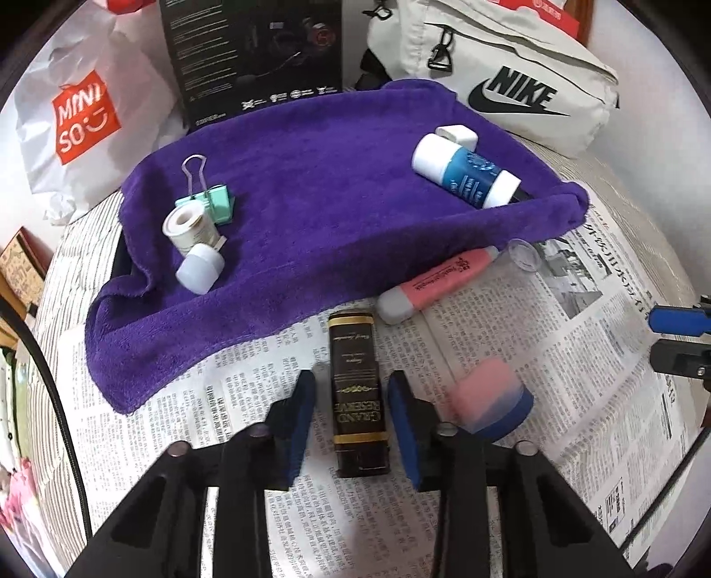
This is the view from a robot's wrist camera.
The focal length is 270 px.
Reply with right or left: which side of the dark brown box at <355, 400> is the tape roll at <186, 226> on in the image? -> left
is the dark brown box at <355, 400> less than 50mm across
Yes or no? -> yes
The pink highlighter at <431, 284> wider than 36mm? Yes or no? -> no
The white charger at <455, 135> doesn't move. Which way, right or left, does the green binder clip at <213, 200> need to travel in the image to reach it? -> right
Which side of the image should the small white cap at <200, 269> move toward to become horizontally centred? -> right
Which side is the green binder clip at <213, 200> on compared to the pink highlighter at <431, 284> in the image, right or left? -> left
